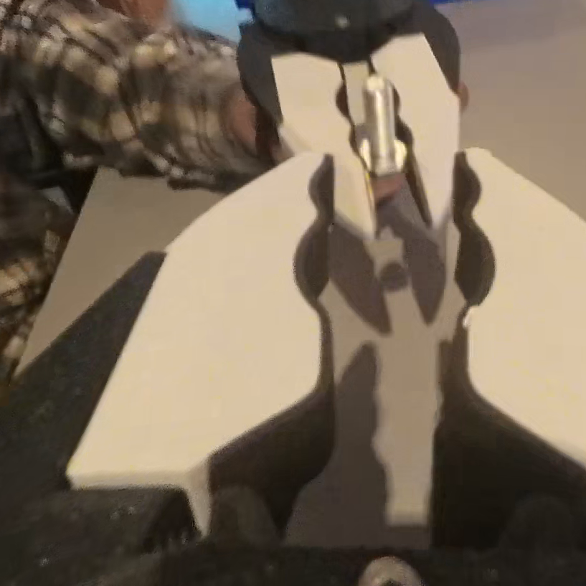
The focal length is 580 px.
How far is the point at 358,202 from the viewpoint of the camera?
0.631 feet

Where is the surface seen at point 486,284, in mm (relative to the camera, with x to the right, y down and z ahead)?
(30, -2, 86)

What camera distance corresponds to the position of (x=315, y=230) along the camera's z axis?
100 millimetres

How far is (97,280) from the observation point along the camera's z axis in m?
0.375

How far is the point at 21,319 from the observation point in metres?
0.408

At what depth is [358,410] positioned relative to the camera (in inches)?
11.00

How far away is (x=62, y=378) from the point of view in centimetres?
8.1

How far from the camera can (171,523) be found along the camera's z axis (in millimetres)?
68

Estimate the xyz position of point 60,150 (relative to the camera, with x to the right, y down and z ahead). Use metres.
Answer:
(-0.172, -0.116, 0.469)

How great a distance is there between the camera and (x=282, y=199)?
10.8cm

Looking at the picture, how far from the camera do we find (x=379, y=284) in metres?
0.315
